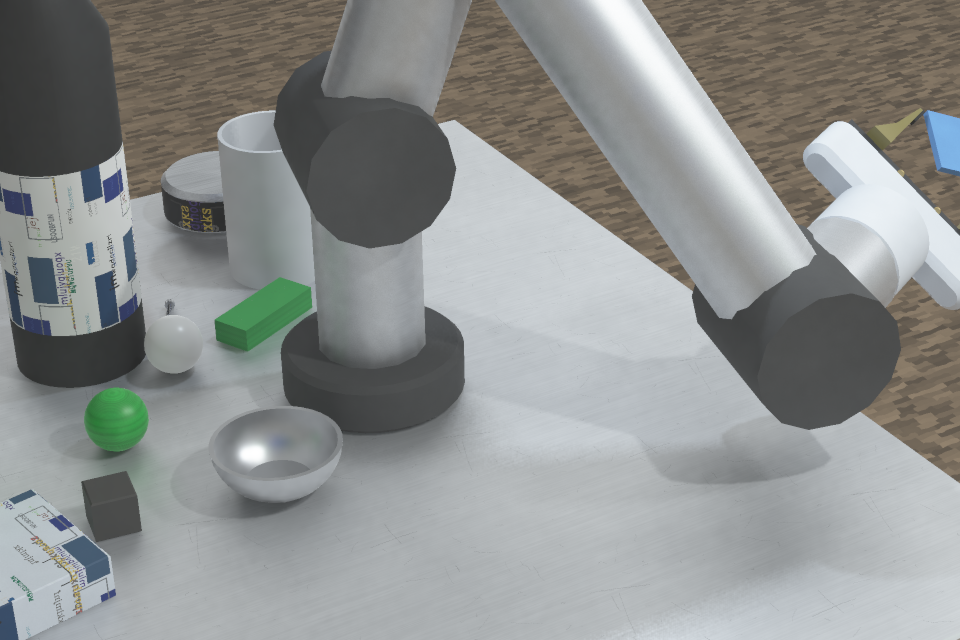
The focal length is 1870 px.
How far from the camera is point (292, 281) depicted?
52.14 inches

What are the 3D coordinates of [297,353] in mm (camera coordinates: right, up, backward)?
(-118, -22, -1203)

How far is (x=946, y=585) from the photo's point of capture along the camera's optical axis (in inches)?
41.11

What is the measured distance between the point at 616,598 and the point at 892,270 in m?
0.277

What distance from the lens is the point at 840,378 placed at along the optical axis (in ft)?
3.580

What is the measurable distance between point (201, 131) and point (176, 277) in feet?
6.131

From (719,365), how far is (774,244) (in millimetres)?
182

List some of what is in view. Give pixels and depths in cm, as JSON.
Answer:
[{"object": "ball", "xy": [116, 419], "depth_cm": 114.7}, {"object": "block", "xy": [263, 314], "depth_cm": 128.4}]

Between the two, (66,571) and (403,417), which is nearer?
(66,571)

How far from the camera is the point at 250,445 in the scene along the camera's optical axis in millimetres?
1152

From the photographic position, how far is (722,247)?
1082 millimetres

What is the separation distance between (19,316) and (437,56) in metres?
0.340

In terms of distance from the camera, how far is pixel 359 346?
117.8 centimetres

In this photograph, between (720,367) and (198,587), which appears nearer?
(198,587)

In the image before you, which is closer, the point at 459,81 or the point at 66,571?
the point at 66,571

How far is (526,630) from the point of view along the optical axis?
101.6 centimetres

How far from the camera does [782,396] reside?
42.72 inches

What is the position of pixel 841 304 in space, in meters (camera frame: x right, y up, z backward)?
(0.206, 0.009, -1.065)
